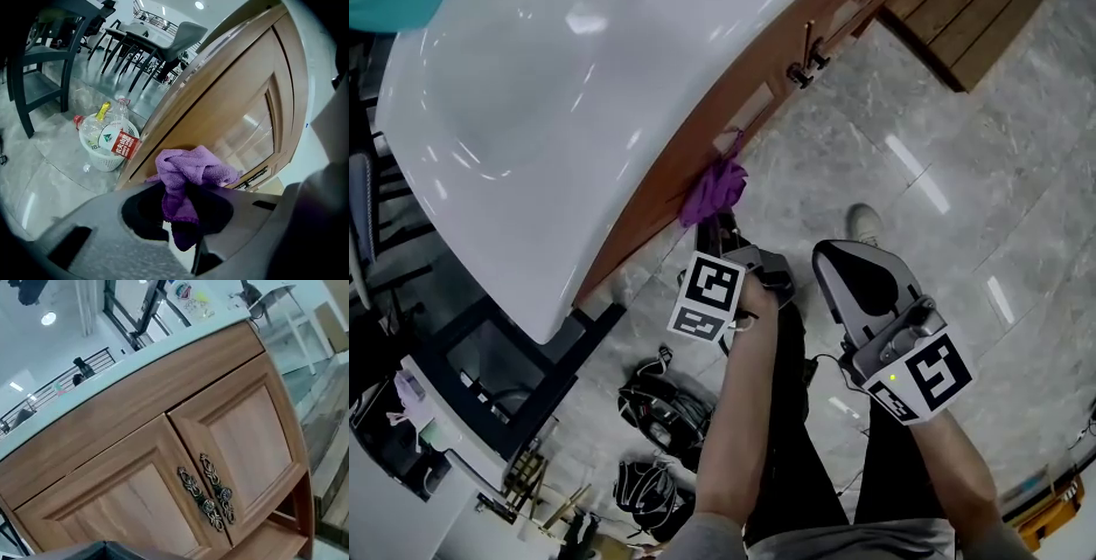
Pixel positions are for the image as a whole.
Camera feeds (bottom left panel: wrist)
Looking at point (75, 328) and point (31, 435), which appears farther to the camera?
point (75, 328)

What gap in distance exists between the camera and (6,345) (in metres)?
3.312

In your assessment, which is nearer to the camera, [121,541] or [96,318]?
[121,541]

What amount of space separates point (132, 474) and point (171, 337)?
0.726ft

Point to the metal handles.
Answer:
(210, 507)

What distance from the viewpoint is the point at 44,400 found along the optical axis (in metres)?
4.625

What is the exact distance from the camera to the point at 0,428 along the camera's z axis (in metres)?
3.669

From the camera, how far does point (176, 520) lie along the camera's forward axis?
0.246m

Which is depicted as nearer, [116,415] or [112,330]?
[116,415]

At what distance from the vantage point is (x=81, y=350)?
5433 mm

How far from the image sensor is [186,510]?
0.823 ft

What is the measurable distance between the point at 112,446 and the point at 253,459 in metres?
0.257

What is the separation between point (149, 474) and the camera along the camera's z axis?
0.239 m

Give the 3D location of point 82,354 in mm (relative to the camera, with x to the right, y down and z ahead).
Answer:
(-3055, -2502, 5436)

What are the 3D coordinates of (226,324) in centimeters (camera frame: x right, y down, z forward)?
(10.5, -17.9, 32.8)

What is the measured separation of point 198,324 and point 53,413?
28.0cm

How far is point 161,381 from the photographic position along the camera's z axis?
0.854ft

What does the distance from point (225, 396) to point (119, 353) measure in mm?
6097
